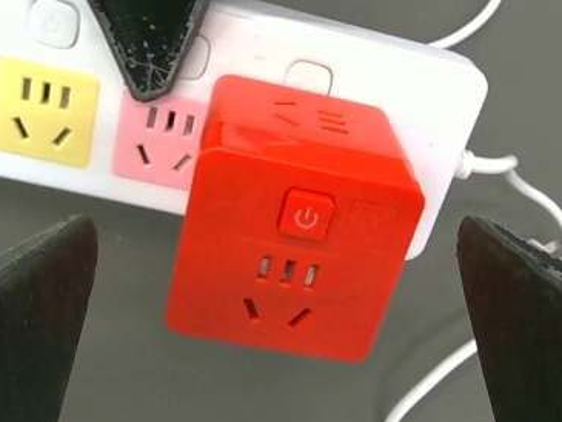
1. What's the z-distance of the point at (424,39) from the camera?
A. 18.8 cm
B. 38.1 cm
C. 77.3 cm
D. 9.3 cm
B
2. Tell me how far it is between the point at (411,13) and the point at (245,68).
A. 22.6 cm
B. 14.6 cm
A
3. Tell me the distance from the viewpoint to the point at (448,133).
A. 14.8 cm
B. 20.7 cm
B
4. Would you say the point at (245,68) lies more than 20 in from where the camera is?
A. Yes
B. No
B
